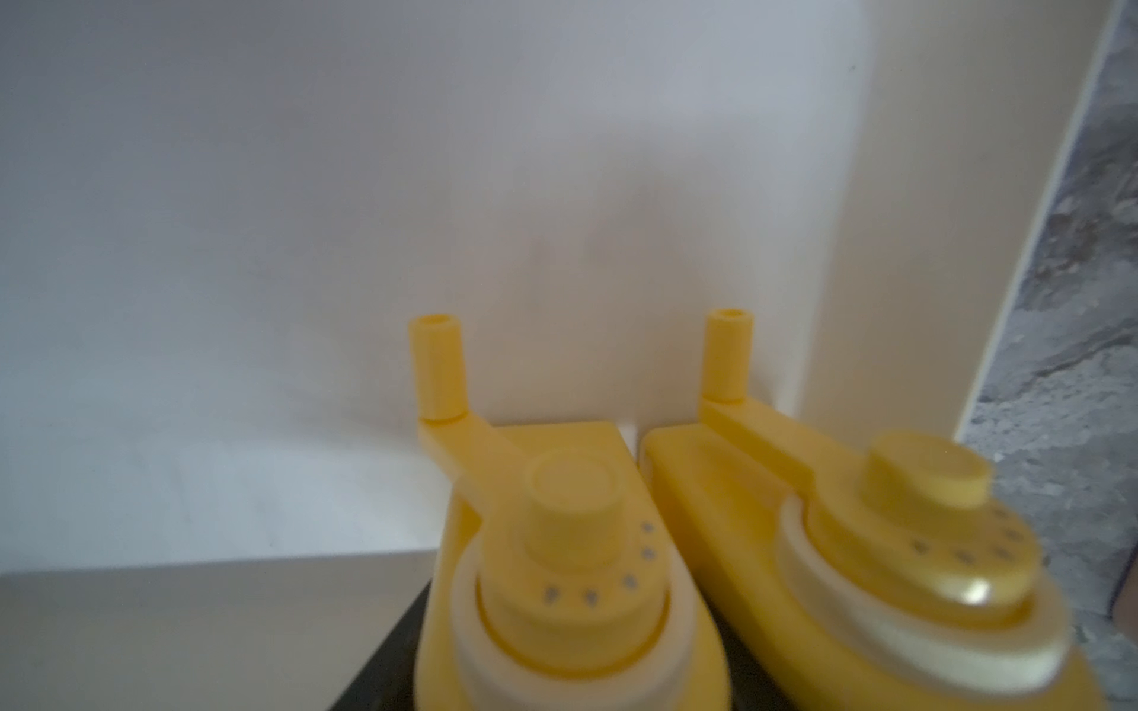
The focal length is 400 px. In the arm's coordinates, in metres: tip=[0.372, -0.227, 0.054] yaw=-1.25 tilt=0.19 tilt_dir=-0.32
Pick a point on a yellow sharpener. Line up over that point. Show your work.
Yellow sharpener: pixel (883, 588)
Where the gripper would land: (547, 496)
Offset right in the picture ~ 0.041 m
Offset up in the picture ~ 0.033 m, ignoring height (the point only appears below the landing spot because of the viewpoint)
Picture right, in the arm's axes = (cos(yaw), sin(yaw)) = (cos(-1.25), sin(-1.25)) = (0.315, -0.949)
Picture up, in the arm's axes = (-sin(yaw), cos(yaw)) = (0.949, 0.315)
Move = offset right * picture right + offset up * picture up = 0.041 * (0.315, -0.949) + 0.033 * (0.949, 0.315) = (0.044, -0.029) m
New position = tip + move = (0.372, -0.227) + (0.044, -0.029) = (0.416, -0.256) m
Distance to move = sqrt(0.044**2 + (-0.029)**2) = 0.053 m
Lined up before moving (within 0.02 m)? 0.053 >= 0.02, so no
